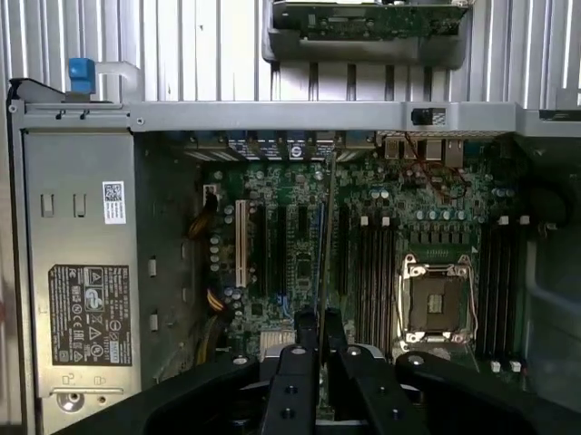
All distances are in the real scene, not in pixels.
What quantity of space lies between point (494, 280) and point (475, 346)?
7.2 centimetres

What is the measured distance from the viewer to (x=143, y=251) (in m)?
0.229

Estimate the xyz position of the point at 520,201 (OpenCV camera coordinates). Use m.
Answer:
(0.233, -0.020, 0.357)

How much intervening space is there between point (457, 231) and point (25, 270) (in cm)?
36.2

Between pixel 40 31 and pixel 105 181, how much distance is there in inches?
10.77

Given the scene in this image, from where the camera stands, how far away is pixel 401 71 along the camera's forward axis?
0.369 meters

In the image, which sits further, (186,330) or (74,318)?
(186,330)

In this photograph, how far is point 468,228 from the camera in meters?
0.360

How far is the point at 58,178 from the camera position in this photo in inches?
8.40

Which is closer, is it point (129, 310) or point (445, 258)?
point (129, 310)

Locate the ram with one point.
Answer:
(329,227)

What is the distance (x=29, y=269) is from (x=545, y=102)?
1.556ft

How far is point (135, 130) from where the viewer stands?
8.18 inches

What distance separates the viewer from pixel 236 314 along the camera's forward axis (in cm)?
36.9

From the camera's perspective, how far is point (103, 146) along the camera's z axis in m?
0.211

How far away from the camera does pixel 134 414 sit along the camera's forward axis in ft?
0.249

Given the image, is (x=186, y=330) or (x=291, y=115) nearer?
(x=291, y=115)

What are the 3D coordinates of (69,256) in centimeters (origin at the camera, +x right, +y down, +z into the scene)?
(-13.5, 2.2, 21.7)
